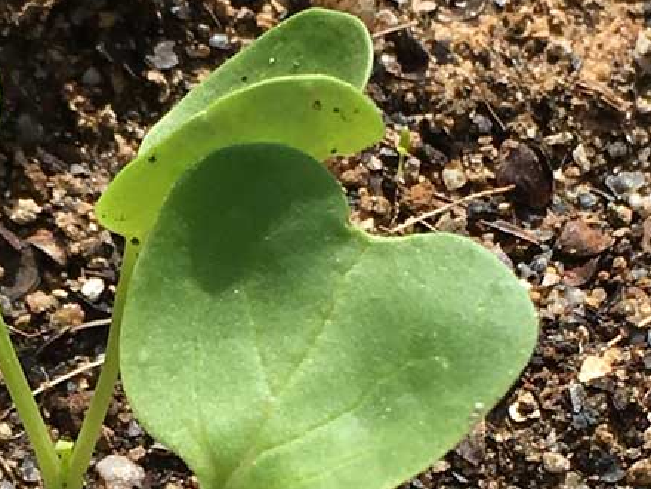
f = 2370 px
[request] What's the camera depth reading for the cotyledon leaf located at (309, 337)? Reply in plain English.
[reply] The cotyledon leaf located at (309, 337) lies at roughly 13 centimetres from the camera.
